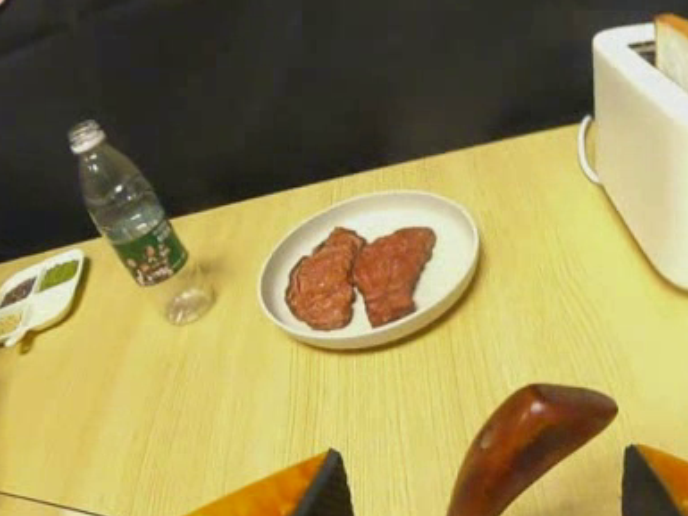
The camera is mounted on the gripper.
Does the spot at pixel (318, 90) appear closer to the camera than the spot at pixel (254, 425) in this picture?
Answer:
no
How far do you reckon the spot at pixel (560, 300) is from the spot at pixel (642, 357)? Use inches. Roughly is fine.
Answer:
3 inches
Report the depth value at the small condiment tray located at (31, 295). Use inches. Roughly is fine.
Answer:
27 inches
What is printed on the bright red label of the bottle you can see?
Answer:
The bottle's label is green, not red.
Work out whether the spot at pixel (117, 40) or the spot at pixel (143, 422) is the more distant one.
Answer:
the spot at pixel (117, 40)
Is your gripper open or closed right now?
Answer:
My gripper is open, with its two fingers spread apart.
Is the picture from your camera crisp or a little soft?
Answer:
A little soft.
